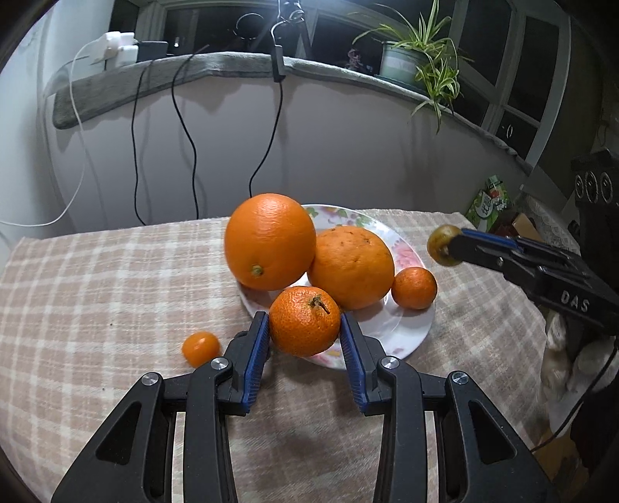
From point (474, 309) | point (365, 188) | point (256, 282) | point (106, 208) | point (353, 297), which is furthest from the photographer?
point (365, 188)

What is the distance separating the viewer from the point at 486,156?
1.810 ft

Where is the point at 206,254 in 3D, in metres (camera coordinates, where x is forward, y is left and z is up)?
(0.225, 0.099, 0.003)

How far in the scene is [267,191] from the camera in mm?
470

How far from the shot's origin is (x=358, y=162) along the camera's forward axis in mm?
477

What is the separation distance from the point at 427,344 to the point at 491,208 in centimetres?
71.4

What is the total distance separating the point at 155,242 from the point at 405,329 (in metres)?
0.258

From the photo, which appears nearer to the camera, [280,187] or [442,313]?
[442,313]

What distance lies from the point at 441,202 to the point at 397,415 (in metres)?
0.751

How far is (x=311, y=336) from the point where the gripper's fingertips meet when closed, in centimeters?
2.7

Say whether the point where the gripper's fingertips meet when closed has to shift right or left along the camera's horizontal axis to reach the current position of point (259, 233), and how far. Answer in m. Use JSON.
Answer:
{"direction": "left", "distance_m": 0.026}

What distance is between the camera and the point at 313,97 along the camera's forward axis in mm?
349

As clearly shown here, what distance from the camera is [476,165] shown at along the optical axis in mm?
569

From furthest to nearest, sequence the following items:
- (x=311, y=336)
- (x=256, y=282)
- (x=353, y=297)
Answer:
(x=353, y=297), (x=256, y=282), (x=311, y=336)

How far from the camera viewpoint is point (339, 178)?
494 millimetres

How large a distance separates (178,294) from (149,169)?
30.6 cm

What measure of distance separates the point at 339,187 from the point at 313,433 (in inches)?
18.77

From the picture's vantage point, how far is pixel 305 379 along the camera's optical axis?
15.9 centimetres

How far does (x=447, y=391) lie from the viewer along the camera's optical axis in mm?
61

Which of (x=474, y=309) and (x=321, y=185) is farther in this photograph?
(x=321, y=185)

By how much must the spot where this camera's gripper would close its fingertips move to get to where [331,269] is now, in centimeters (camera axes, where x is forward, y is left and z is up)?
(3.5, -1.9, 2.6)

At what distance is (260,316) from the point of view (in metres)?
0.111

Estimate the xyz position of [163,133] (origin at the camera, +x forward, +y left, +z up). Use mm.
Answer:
(313, 241, 211)

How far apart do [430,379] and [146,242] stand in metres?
0.271

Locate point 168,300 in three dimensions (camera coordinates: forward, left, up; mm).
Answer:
(180, 118, -38)

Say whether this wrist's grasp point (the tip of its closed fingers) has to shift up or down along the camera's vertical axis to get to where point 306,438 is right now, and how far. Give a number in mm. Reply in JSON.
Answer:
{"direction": "down", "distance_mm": 87}
